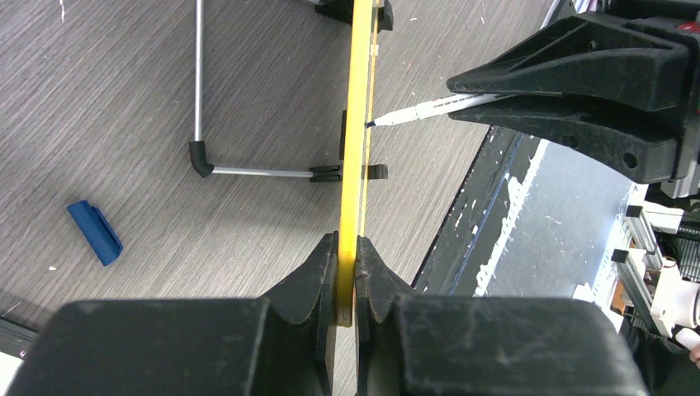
Prompt: The thin metal rod at pixel 222,171, left of the hand or right of it? Answer in a sentence.
Response: To reach the thin metal rod at pixel 222,171, the hand has to go left.

Prompt: To grab the white marker at pixel 458,102, do I steer left or right? Answer in a sentence.
Response: To grasp the white marker at pixel 458,102, the jaws have to slide right.

Prompt: How far should I advance the hand so its fingertips are level with the blue marker cap at pixel 88,218? Answer in a sentence.
Response: Looking down the gripper's axis, the fingertips are behind the blue marker cap at pixel 88,218 by 48mm.

Prompt: Give me the side offset to the blue marker cap at pixel 88,218, measured from the fingertips. Answer in a sentence.
Response: Taken left-right from the claw, the blue marker cap at pixel 88,218 is located 157mm to the left.

Prompt: Forward gap along the tool axis between gripper tips and the white marker at pixel 458,102? Answer in a sentence.
Response: Ignoring sideways offset, the white marker at pixel 458,102 is ahead of the fingertips along the approach axis by 104mm.

Prompt: I want to know the distance between the gripper fingertips and the thin yellow strip at pixel 351,206. Answer in a sentence.
Response: The distance separating the thin yellow strip at pixel 351,206 from the fingertips is 36mm.

Prompt: What's the z-distance of the thin metal rod at pixel 222,171 from the camera? Answer in a sentence.
Response: The range from the camera to the thin metal rod at pixel 222,171 is 266mm.

